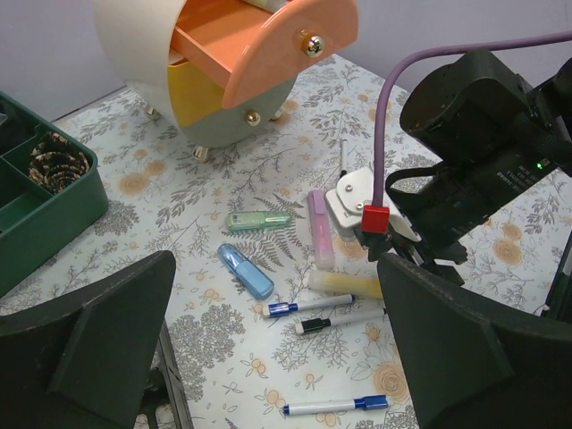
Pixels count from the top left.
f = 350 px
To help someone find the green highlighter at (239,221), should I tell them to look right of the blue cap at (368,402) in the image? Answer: no
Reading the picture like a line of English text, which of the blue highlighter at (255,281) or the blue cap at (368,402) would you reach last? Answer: the blue cap
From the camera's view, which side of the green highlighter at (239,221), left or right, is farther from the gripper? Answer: left
